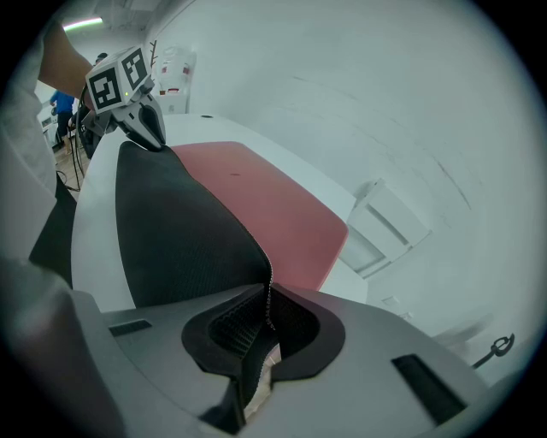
1. Any idea how far the point at (373,118) is from the point at (355,246)? Use meters.
0.596
2. Given the point at (205,107) and the point at (274,210), return the one farther from the camera.
point at (205,107)
3. What is the distance between the camera and the point at (236,186)? Use meters.
0.208
4. The point at (355,246): less than 0.3 metres from camera?
no
5. Could you tell me how far apart the point at (205,107) and the point at (236,186) really are? Use meters.
1.088
